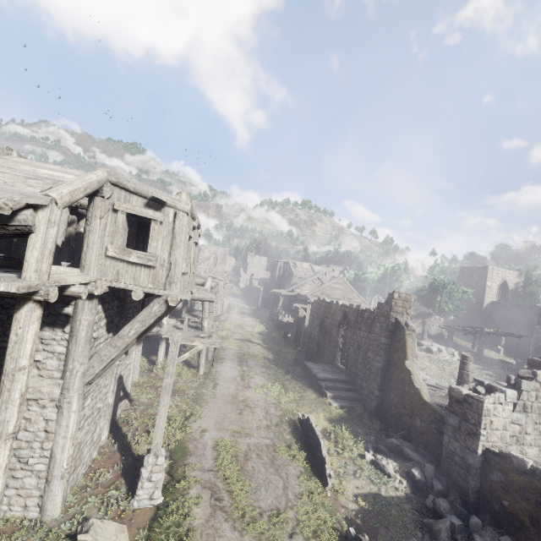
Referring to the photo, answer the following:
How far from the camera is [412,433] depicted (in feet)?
40.4

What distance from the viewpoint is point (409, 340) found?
13.7 metres

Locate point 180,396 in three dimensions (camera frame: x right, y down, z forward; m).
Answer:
(-4.49, 6.25, 13.48)

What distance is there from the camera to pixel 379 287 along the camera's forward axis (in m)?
45.1

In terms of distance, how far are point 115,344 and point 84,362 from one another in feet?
2.88

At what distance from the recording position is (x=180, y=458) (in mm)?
9383

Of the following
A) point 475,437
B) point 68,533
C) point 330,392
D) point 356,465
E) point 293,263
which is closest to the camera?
point 68,533

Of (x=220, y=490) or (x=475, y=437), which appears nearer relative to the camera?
(x=220, y=490)

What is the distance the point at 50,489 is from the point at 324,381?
1376cm

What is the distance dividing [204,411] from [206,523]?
5.17 m

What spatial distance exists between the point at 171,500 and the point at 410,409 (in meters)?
10.6

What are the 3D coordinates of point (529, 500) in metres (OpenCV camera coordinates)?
(7.63, 6.76, 7.96)

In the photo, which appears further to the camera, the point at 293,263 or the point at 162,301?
the point at 293,263

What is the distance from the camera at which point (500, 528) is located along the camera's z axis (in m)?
8.50

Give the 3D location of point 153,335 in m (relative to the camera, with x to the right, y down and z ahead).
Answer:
(-6.95, 3.84, 16.05)

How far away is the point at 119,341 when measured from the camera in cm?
750

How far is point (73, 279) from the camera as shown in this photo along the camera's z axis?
6.18 m

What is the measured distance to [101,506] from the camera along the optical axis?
24.5 feet

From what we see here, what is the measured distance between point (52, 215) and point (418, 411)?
14871 mm

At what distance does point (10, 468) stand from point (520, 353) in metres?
43.8

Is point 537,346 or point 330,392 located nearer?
point 330,392

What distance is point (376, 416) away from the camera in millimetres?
14391

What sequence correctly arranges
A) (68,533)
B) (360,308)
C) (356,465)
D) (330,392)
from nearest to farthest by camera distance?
(68,533) < (356,465) < (330,392) < (360,308)
